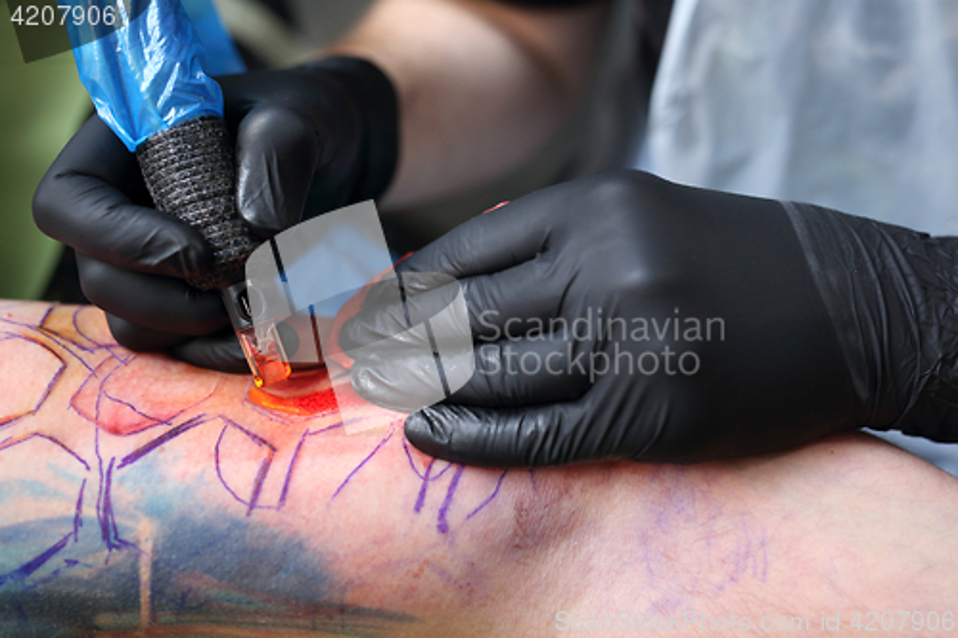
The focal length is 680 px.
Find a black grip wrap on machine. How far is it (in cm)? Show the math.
Location: (200, 190)
Endpoints: (175, 127), (234, 282)
Span in pixels = sqrt((234 - 175)^2 + (282 - 127)^2) = 166 px
True span ≈ 5.3 cm
Distance from the camera = focal length * true span / span in pixels = 680 * 5.3 / 166 = 21.7 cm
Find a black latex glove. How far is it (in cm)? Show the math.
Location: (273, 192)
Endpoints: (85, 284), (391, 89)
Span in pixels = sqrt((391 - 85)^2 + (284 - 89)^2) = 363 px
True span ≈ 12.9 cm
Distance from the camera = focal length * true span / span in pixels = 680 * 12.9 / 363 = 24.2 cm
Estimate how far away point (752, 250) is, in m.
0.223
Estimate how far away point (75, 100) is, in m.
0.309
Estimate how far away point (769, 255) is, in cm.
22.4
